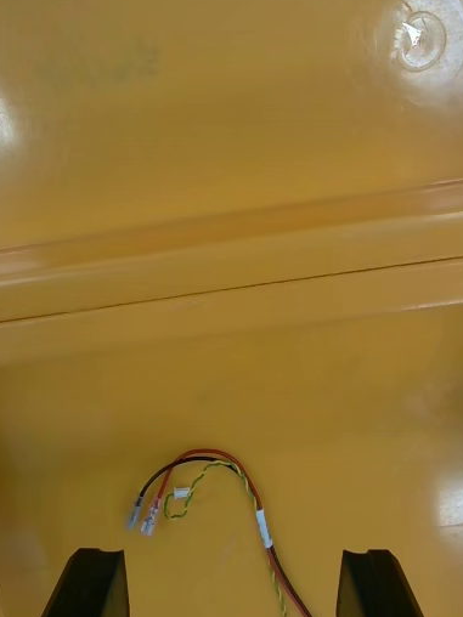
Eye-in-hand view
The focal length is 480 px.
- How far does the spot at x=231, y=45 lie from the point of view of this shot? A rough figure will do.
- Approximately 20 centimeters
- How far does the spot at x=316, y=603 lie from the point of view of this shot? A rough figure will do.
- Approximately 26 centimeters
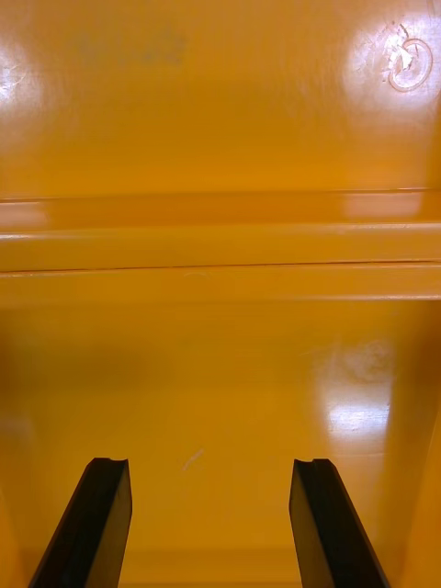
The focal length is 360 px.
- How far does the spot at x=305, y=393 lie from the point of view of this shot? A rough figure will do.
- Approximately 23 centimeters
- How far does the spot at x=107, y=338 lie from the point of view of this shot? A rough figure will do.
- Approximately 22 centimeters
